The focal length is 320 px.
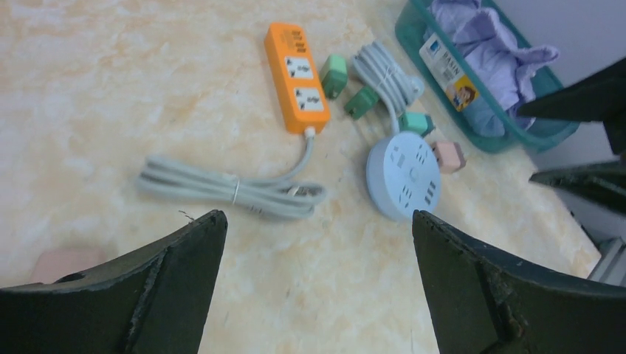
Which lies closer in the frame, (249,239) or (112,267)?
(112,267)

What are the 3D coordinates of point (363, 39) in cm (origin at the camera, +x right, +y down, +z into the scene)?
(7.7, -23.5, 54.2)

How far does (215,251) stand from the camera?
0.14m

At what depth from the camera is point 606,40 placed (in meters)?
0.53

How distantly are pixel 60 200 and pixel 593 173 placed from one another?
426 mm

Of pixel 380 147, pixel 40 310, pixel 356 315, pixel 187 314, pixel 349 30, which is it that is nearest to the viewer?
pixel 40 310

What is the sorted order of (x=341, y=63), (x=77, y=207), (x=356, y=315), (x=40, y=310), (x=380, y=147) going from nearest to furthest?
(x=40, y=310), (x=77, y=207), (x=356, y=315), (x=380, y=147), (x=341, y=63)

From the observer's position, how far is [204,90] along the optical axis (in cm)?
37.4

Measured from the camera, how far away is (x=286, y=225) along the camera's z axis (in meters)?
0.34

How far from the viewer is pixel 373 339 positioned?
0.33m

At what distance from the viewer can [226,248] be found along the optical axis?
30.7cm

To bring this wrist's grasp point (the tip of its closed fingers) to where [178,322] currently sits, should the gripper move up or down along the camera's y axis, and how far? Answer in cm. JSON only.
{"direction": "down", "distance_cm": 2.6}

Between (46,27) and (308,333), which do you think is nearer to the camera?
(308,333)

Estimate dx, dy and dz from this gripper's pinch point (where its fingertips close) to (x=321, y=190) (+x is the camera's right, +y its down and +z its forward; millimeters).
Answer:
(3, -5, 188)

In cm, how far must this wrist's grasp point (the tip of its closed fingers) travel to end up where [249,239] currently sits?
18.9

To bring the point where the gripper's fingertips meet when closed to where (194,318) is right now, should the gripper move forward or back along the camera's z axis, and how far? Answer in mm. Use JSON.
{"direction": "back", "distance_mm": 37}

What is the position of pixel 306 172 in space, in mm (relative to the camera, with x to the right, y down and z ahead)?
(-14, -6, 382)

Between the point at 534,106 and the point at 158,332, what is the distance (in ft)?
1.05

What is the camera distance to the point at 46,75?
1.018ft

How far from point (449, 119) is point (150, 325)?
1.793ft

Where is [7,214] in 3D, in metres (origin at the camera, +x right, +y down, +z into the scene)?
(-0.248, 0.030, 0.252)

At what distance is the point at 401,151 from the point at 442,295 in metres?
0.28

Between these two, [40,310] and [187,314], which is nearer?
[40,310]

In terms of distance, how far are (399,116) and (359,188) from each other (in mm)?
126

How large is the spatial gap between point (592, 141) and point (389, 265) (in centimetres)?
49.9

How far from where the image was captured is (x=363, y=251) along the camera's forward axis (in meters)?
0.36

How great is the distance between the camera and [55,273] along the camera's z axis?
0.22m
